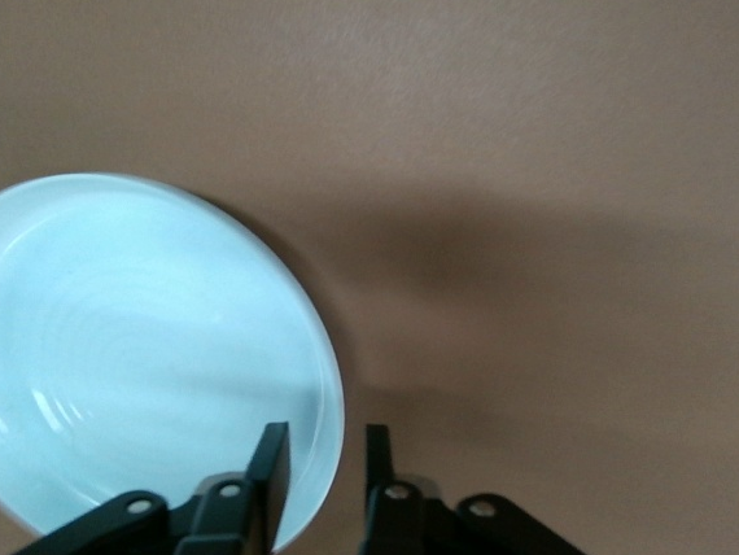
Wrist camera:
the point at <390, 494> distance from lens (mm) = 117
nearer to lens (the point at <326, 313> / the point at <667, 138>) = point at <667, 138>
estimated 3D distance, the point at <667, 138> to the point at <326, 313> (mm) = 140
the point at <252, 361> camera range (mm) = 213
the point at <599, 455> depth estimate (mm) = 207
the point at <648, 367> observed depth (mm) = 195
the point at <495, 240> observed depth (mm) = 190
